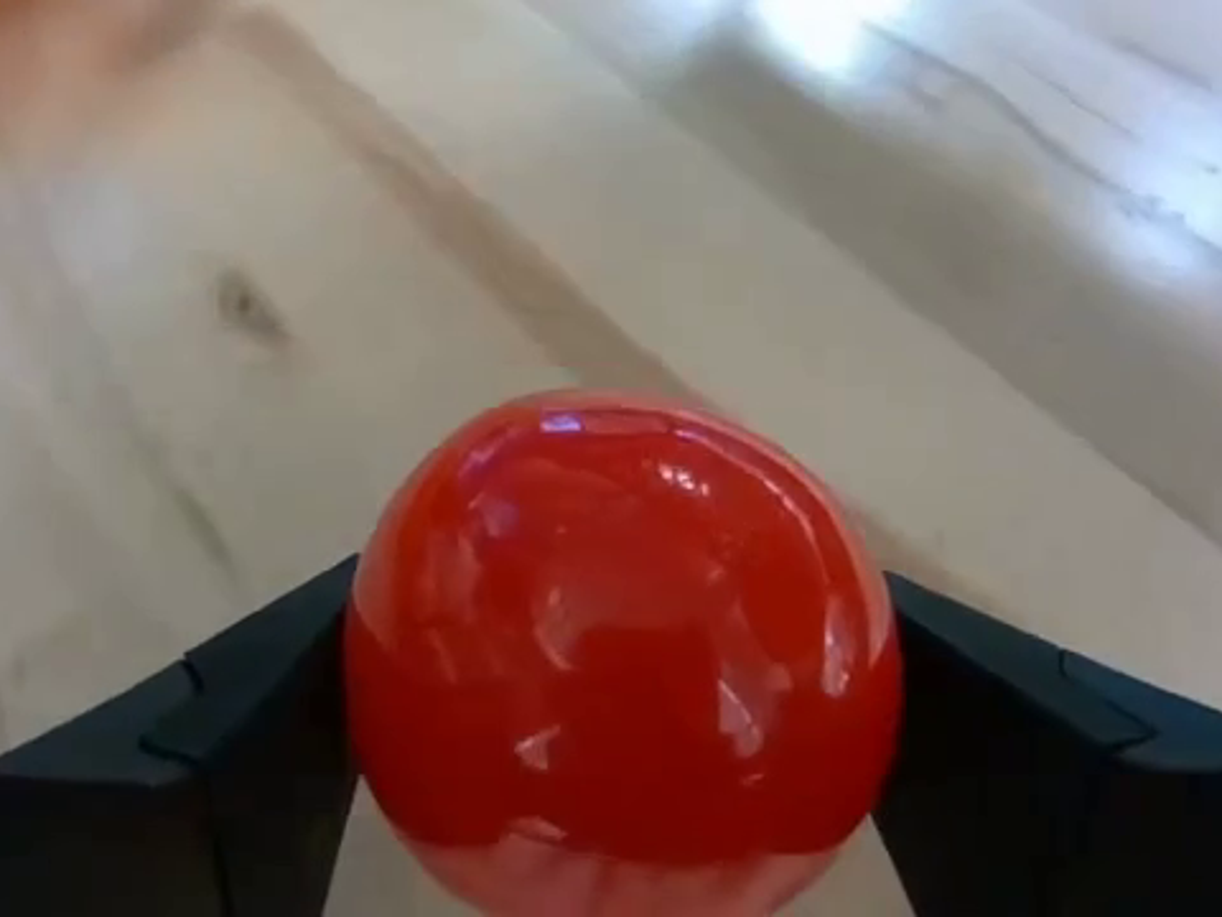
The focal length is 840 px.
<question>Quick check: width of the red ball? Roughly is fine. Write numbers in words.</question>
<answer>five centimetres</answer>
